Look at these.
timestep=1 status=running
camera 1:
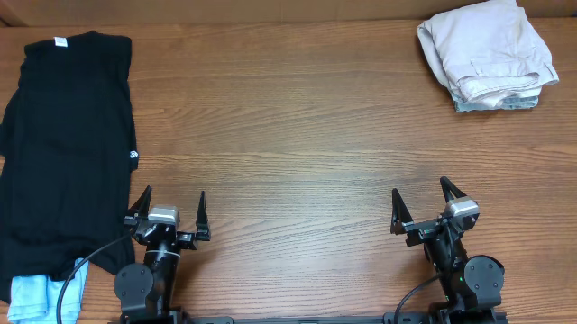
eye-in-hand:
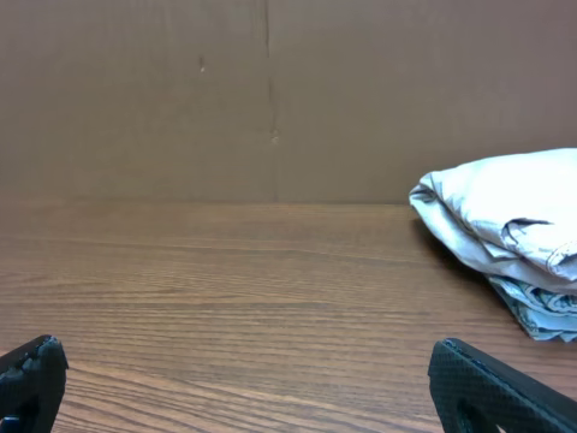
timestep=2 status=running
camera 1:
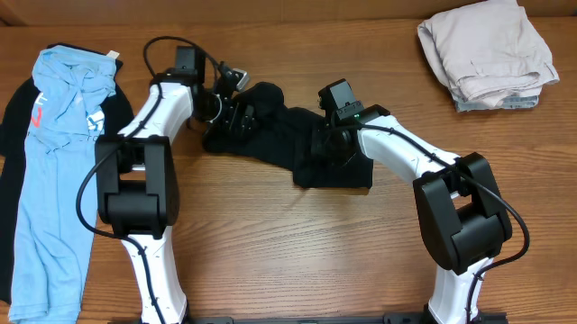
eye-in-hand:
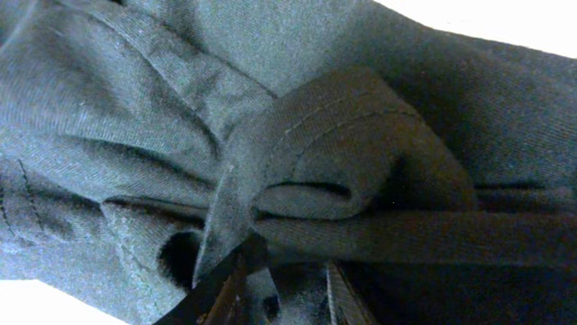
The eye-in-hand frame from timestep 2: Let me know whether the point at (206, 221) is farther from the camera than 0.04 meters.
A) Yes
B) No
A)
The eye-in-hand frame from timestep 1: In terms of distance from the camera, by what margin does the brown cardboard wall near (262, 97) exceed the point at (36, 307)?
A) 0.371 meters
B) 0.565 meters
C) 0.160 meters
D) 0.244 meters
C)
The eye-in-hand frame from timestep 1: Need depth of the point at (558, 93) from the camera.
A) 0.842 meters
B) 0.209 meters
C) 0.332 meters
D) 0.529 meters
D)
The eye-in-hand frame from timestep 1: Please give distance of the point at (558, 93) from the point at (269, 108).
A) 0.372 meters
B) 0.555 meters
A)
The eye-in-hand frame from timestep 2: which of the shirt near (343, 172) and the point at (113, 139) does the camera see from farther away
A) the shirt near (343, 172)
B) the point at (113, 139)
B)
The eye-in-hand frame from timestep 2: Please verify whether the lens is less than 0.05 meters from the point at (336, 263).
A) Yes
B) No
B)
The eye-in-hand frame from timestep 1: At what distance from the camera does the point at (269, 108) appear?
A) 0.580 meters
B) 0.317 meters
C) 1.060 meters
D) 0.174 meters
A)
